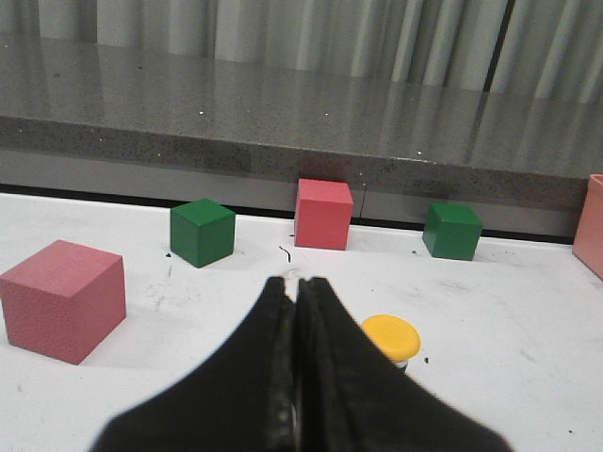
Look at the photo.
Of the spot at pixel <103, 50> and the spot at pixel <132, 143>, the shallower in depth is the spot at pixel <132, 143>.
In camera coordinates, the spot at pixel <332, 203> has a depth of 0.50 meters.
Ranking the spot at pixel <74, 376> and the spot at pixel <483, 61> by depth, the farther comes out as the spot at pixel <483, 61>.
